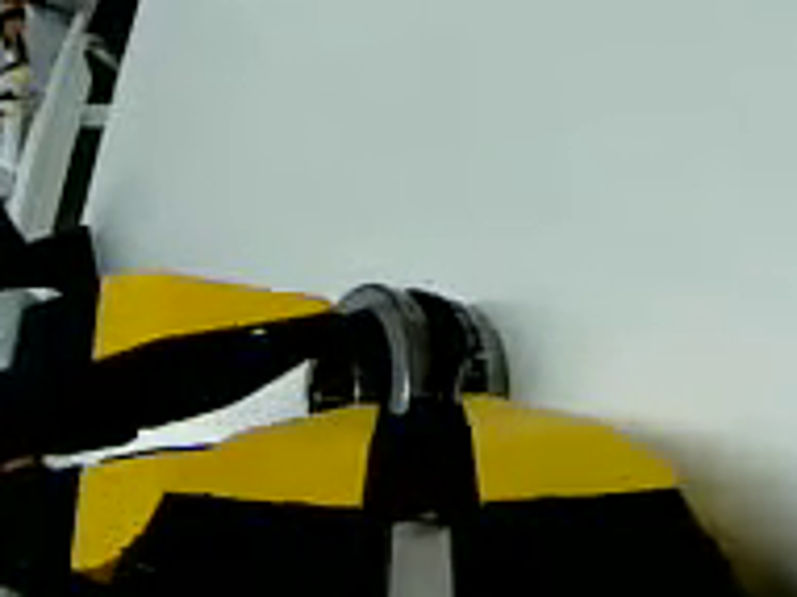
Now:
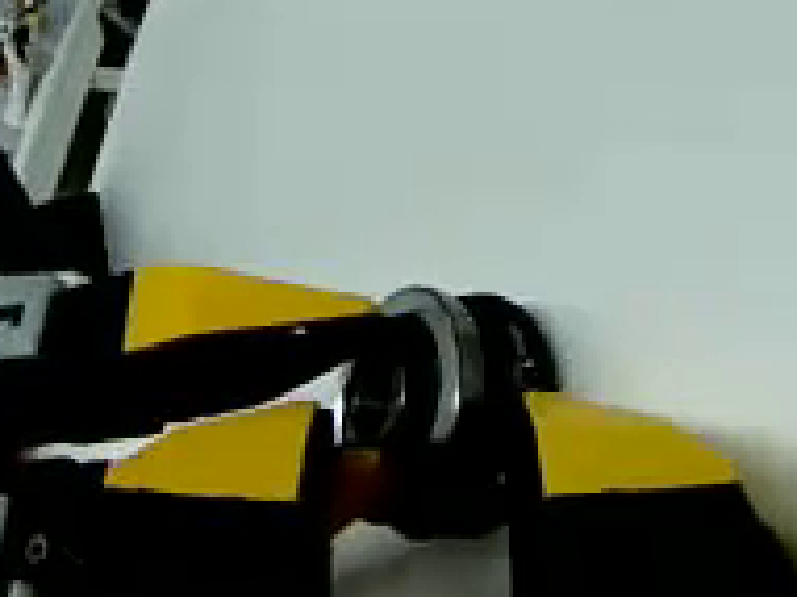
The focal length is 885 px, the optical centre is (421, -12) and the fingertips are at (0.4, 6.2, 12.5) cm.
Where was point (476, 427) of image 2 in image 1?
[432, 419]
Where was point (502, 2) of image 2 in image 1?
[453, 3]
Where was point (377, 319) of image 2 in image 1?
[333, 318]
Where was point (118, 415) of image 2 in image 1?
[97, 425]
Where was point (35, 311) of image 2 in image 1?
[9, 325]
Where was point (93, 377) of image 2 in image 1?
[72, 379]
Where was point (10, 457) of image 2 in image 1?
out of view
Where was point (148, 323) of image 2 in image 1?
[114, 331]
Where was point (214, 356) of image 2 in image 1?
[180, 361]
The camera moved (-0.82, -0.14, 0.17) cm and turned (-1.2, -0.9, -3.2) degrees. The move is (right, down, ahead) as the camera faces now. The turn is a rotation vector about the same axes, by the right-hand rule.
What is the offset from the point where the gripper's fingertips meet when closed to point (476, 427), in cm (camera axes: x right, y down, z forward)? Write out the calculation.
Same point in image 1: (432, 419)
Lens distortion: too large to triangulate
Depth by eye ≈ 11.9 cm
Right of the camera ≈ 0.8 cm
Down from the camera ≈ 6.5 cm
Offset = (right, down, depth) - fingertips = (0.8, 6.5, 11.9) - (0.4, 6.2, 12.5) = (0.4, 0.3, -0.6) cm
Between the fingers? yes
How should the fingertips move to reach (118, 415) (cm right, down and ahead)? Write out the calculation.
Same point in image 1: (97, 425)
Lens distortion: too large to triangulate
Depth by eye ≈ 15.1 cm
Right of the camera ≈ -5.9 cm
Down from the camera ≈ 8.3 cm
Offset = (right, down, depth) - fingertips = (-5.9, 8.3, 15.1) - (0.4, 6.2, 12.5) = (-6.3, 2.1, 2.6) cm
Between the fingers? no
